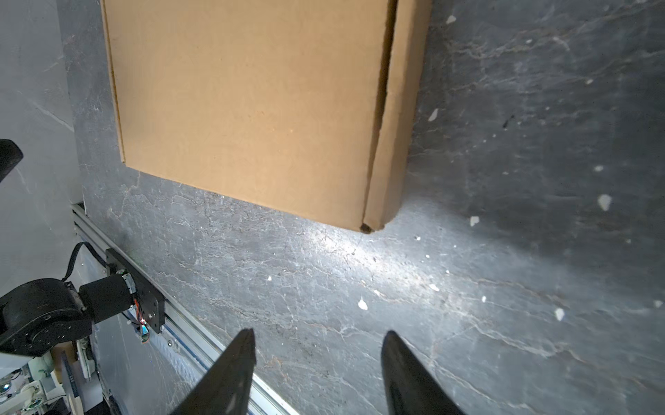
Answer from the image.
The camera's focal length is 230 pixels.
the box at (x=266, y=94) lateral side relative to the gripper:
Left.
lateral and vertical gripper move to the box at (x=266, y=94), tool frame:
0.027 m left and 0.082 m up.
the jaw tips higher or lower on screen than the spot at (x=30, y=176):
Lower.
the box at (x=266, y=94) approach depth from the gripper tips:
0.087 m.
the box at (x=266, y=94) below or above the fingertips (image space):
Above.
